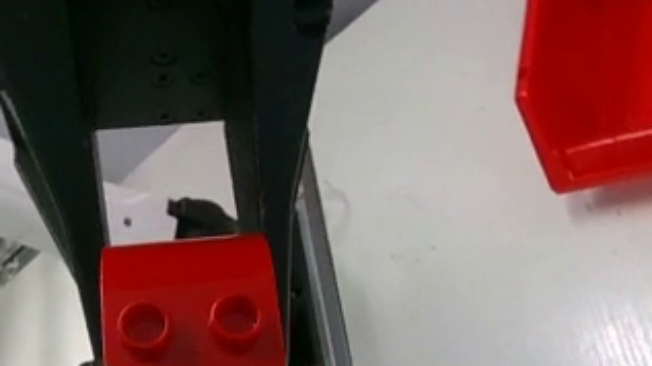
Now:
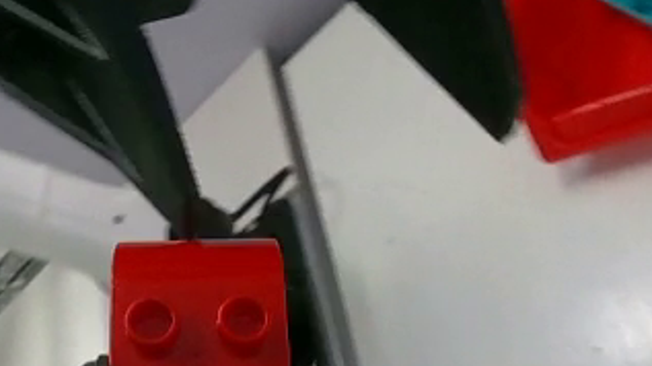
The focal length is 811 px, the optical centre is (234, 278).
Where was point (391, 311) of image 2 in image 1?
[391, 327]
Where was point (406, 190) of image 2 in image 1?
[413, 206]
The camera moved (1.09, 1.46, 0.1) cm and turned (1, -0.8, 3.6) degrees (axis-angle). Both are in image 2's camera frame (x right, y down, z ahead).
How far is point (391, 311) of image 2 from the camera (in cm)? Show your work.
Match in image 1: (391, 327)
Lens distortion: small
Corrected for the turn = (391, 327) rotated by (-1, 0.8, -3.6) degrees = (406, 331)
Shift in y = 331 − 311 = 20 px
Pixels from centre = 331 − 278 = 53 px
Depth = (focal length × move down − pixels from centre × move ahead) / shift = (811 × 1.46 − 53 × 0.1) / 20 = (1184.06 − 5.3) / 20 = 1178.76 / 20 = 58.9 cm
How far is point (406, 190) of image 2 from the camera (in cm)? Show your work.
Match in image 1: (413, 206)
Lens distortion: small
Corrected for the turn = (413, 206) rotated by (-1, 0.8, -3.6) degrees = (420, 209)
Shift in y = 209 − 190 = 19 px
Pixels from centre = 209 − 278 = -69 px
Depth = (focal length × move down − pixels from centre × move ahead) / shift = (811 × 1.46 − (-69) × 0.1) / 19 = (1184.06 − (-6.9)) / 19 = 1190.96 / 19 = 62.7 cm
